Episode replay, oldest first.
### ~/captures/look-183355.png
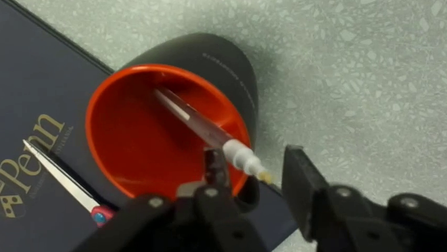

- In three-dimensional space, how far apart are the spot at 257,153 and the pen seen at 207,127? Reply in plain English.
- As the crow flies, the spot at 257,153 to the pen seen at 207,127 is 9.4 cm.
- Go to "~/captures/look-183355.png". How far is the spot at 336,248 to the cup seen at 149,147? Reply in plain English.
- A string stretched from the spot at 336,248 to the cup seen at 149,147 would measure 15.6 cm.
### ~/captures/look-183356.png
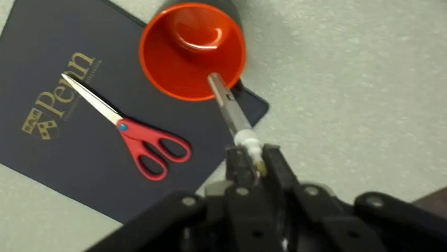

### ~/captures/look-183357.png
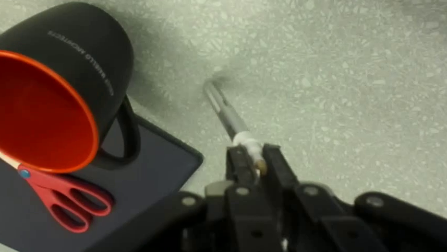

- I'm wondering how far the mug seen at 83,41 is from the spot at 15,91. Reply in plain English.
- Between the spot at 15,91 and the mug seen at 83,41, the distance is 7.7 cm.
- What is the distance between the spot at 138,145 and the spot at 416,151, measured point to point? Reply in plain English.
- The direct distance between the spot at 138,145 and the spot at 416,151 works out to 19.8 cm.
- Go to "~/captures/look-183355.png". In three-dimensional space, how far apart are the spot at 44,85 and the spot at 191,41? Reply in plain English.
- As the crow flies, the spot at 44,85 to the spot at 191,41 is 14.0 cm.
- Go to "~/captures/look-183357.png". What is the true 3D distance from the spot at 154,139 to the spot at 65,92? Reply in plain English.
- The Euclidean distance from the spot at 154,139 to the spot at 65,92 measures 8.2 cm.
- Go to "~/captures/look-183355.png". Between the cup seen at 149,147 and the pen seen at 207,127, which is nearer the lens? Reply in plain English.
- Of the pen seen at 207,127 and the cup seen at 149,147, the lower depth value goes to the pen.
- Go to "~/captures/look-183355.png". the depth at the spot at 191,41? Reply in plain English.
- In camera coordinates, the spot at 191,41 has a depth of 21.7 cm.
